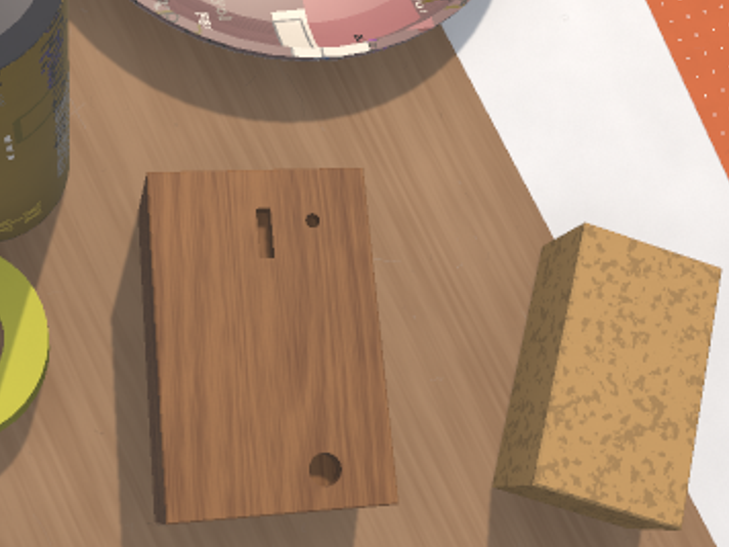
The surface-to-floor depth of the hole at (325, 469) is 0.3 inches.
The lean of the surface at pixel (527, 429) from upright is 0°.
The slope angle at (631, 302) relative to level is 0°.
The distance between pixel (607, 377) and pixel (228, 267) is 4.7 inches.
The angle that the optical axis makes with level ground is 70°.
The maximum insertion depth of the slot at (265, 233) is 0.2 inches.
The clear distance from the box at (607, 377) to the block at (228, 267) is 1.7 inches.
